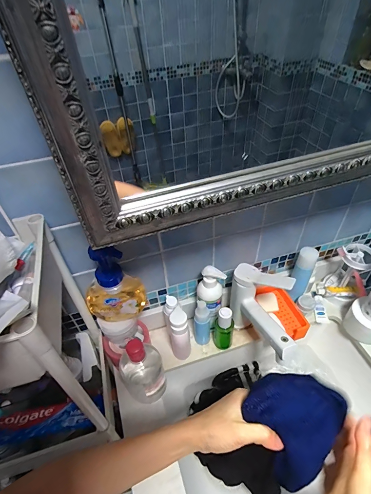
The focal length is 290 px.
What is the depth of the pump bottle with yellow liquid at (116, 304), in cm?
50.2
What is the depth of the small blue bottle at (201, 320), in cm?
60.0
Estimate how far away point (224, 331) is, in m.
0.57
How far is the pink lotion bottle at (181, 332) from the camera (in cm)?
57.2
